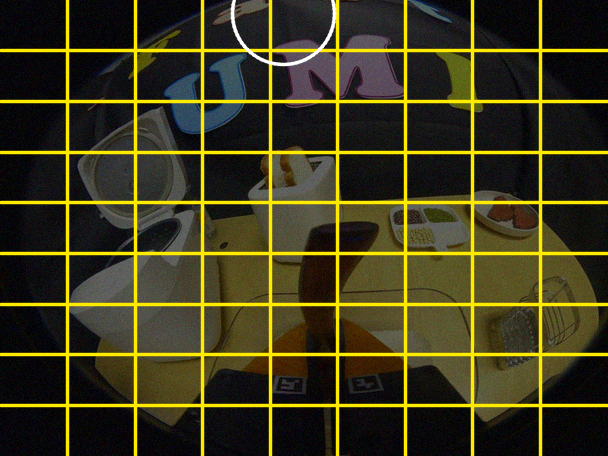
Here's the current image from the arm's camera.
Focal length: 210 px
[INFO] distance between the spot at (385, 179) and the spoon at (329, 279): 60.2 centimetres.
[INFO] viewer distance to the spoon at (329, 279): 8.4 centimetres.
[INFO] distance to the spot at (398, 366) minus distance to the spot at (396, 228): -31.9 centimetres.
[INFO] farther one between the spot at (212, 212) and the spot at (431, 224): The spot at (212, 212).
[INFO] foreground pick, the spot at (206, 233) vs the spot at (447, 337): The spot at (447, 337).
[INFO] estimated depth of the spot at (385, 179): 59.5 centimetres.
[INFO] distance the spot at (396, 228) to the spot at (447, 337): 26.5 centimetres.
